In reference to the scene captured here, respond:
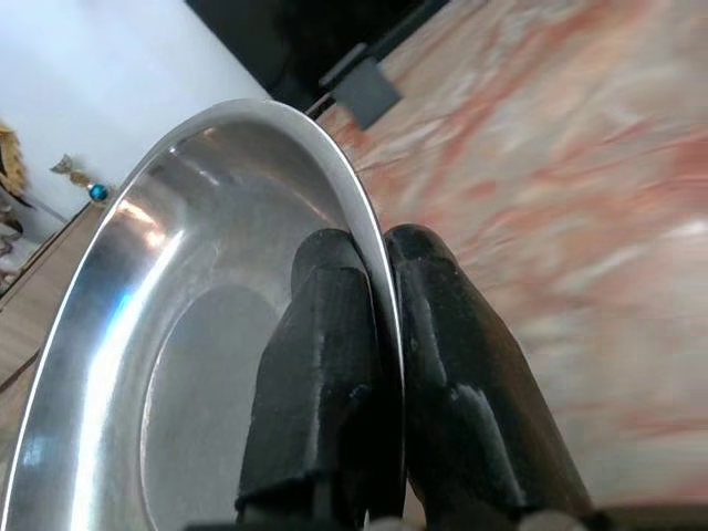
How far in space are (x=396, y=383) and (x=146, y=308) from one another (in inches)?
6.50

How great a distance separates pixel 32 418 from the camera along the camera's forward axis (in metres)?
0.193

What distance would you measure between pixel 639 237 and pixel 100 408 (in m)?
0.261

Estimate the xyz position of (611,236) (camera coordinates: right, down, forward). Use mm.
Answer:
(131, -13, 226)

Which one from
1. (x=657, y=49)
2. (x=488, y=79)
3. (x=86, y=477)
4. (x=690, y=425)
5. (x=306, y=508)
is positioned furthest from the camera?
(x=488, y=79)

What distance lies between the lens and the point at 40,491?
0.183 meters

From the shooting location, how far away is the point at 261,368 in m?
0.065

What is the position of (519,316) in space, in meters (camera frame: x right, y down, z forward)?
(0.088, 0.029, 0.235)

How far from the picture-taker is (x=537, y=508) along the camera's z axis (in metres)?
0.057

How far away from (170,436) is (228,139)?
0.364 feet

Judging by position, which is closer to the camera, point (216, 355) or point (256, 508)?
point (256, 508)

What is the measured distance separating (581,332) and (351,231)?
0.161m

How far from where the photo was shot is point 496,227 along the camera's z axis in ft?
0.987

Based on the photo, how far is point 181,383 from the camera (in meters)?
0.173

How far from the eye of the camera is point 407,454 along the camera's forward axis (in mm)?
65

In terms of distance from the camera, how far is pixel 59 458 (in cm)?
19.0

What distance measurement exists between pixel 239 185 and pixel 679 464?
0.564 ft

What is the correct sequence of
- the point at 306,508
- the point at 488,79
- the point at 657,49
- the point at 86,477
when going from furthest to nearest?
the point at 488,79 → the point at 657,49 → the point at 86,477 → the point at 306,508

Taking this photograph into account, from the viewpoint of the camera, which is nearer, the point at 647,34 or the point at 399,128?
the point at 647,34

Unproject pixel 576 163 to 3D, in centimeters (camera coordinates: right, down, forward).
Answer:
(14.2, -6.2, 28.3)

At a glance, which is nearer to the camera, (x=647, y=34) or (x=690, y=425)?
(x=690, y=425)

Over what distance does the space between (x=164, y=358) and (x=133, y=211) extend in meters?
0.063

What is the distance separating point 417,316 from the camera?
0.213ft
